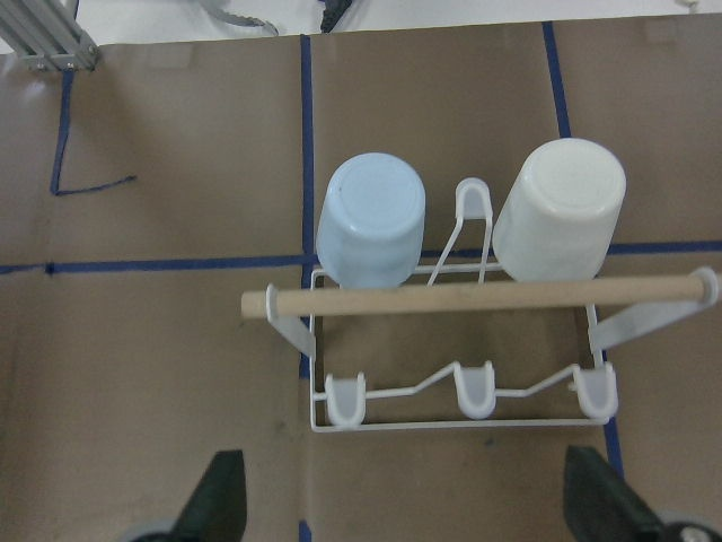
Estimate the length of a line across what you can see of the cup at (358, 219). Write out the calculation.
Real size ≈ 5.9 cm
Edges: (321, 216), (423, 225)
Apparent size = √((423 - 321)² + (225 - 216)²) = 102 px
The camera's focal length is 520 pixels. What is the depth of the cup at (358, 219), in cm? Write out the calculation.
Depth = focal length · real size / apparent size = 520 · 5.9 / 102 = 30.1 cm
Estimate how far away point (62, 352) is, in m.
0.446
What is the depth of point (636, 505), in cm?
11.3
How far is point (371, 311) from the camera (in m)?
0.266
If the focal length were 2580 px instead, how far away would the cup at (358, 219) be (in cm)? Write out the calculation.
Depth = focal length · real size / apparent size = 2580 · 5.9 / 102 = 149.2 cm
